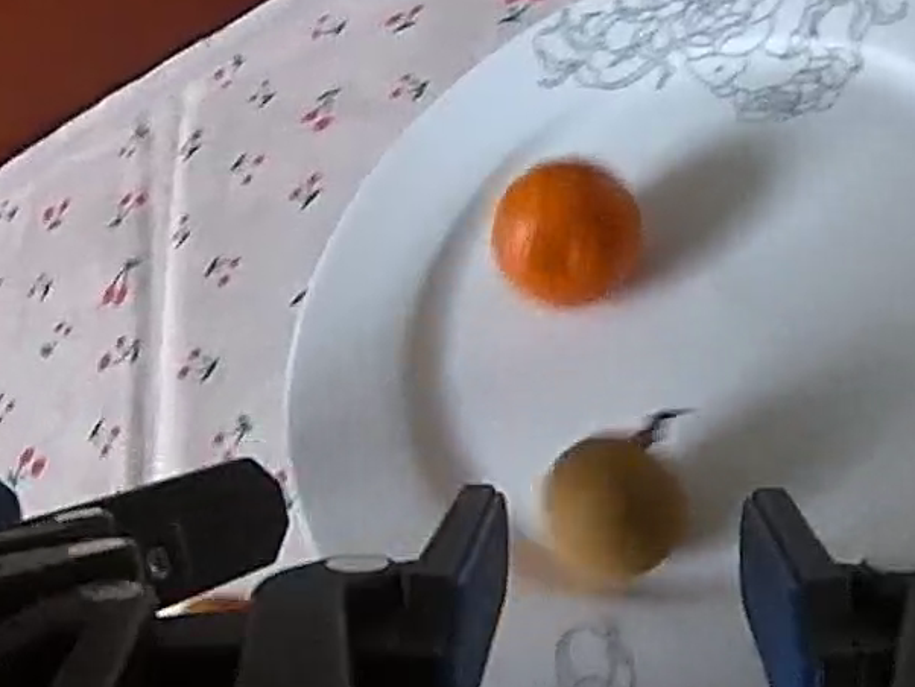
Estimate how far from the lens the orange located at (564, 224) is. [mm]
248 mm
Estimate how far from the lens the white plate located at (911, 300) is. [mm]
229 mm
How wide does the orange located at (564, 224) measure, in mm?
33 mm
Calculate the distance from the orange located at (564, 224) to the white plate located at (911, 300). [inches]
3.0 in
